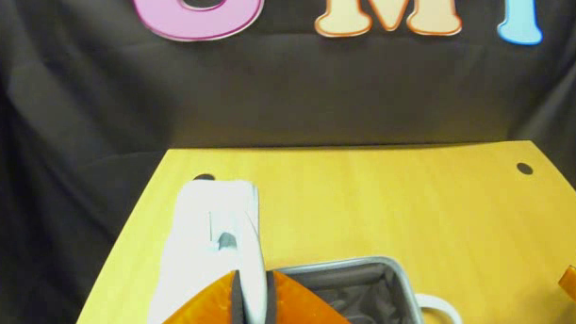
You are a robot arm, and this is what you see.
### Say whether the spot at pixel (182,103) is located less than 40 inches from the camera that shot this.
yep

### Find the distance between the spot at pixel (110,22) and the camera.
19.7 inches

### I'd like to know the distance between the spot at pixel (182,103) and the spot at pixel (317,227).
17.4 inches

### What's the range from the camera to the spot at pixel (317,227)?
22.2 inches

